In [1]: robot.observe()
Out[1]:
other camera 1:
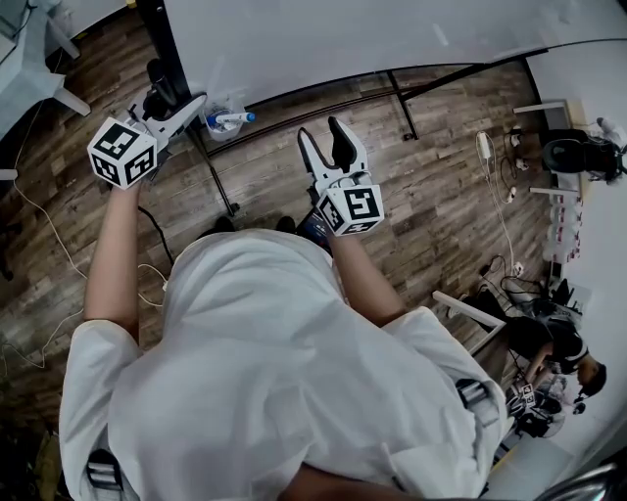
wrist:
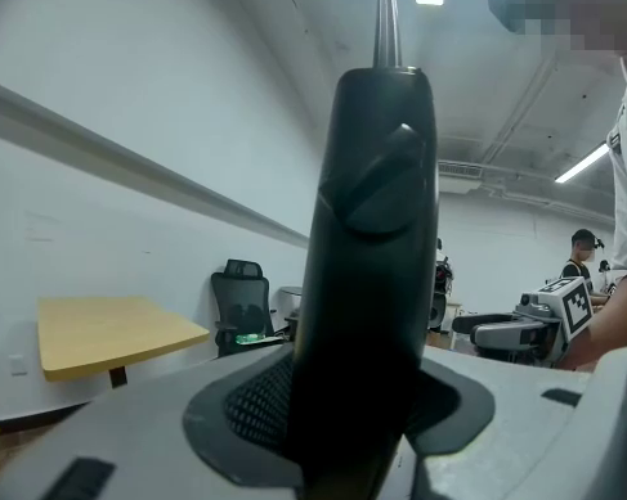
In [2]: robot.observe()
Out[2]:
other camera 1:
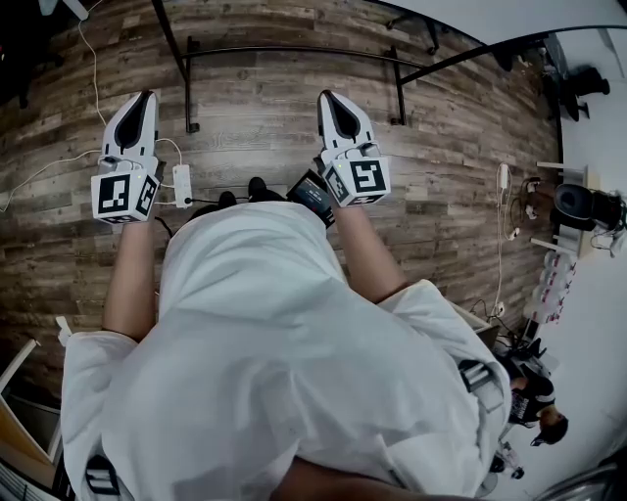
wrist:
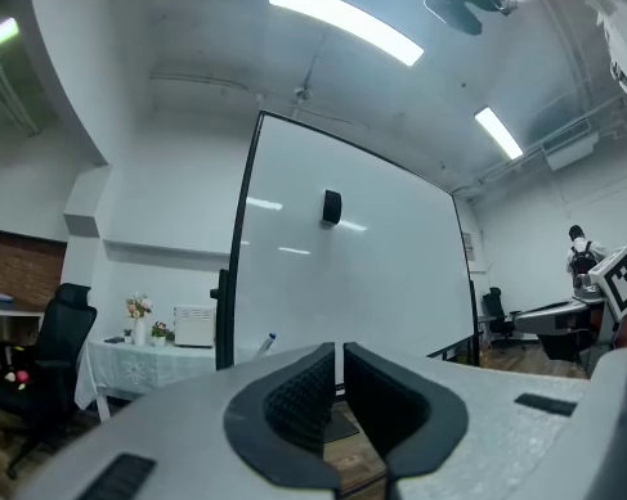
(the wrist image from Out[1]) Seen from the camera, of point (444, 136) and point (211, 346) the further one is point (444, 136).
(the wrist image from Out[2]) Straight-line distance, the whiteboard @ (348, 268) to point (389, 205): 0.37 m.
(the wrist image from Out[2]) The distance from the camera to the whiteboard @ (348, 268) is 0.60 m.
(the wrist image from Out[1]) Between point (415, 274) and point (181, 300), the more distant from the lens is point (181, 300).
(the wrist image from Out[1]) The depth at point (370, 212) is 0.07 m.
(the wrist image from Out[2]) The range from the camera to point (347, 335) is 0.55 m.
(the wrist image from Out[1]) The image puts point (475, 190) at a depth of 3.32 m.
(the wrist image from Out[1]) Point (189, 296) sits 1.40 m from the camera.
